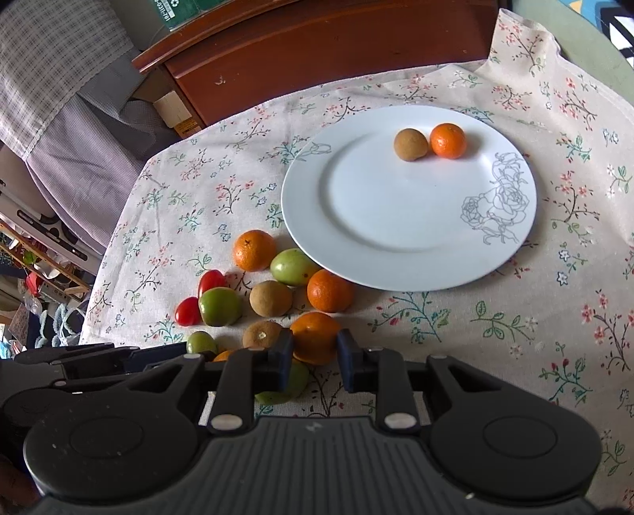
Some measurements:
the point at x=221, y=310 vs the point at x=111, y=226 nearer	point at x=221, y=310
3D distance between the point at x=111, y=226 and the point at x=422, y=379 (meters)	0.714
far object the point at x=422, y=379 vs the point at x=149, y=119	point at x=149, y=119
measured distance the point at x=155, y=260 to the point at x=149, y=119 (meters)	0.382
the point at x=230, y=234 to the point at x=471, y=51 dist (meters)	0.365
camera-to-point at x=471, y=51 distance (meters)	0.254
